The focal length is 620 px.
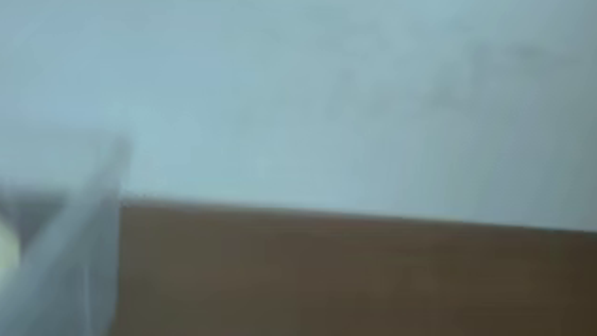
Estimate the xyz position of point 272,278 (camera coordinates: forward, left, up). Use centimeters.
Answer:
(53.8, 2.1, -9.7)

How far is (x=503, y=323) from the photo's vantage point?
0.490 metres

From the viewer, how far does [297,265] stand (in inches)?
22.06

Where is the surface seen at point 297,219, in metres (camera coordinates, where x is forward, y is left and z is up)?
(0.647, 0.000, -0.055)

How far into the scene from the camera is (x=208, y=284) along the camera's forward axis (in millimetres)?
523

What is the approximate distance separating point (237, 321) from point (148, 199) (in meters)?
0.240

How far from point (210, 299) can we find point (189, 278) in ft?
0.125

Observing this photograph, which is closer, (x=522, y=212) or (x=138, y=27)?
(x=138, y=27)

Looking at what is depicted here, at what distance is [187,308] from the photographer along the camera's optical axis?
490 millimetres

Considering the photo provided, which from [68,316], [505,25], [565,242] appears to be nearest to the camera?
[68,316]

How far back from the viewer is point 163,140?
64.6 centimetres

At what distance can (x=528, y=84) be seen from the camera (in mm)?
602

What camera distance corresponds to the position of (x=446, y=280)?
548 mm

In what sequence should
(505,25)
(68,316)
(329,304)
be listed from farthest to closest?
(505,25) → (329,304) → (68,316)

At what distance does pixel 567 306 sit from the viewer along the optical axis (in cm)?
51.8

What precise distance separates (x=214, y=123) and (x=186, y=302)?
20.7 cm

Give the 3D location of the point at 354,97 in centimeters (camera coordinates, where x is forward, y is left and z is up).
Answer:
(61.8, -5.7, 7.1)

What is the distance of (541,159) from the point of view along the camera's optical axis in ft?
2.067

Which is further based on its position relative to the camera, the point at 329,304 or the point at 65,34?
the point at 65,34

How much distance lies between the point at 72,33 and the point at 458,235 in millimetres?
436

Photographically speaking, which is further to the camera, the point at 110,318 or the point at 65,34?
the point at 65,34

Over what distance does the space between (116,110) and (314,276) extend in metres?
0.268

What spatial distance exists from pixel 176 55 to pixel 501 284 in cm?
37.9
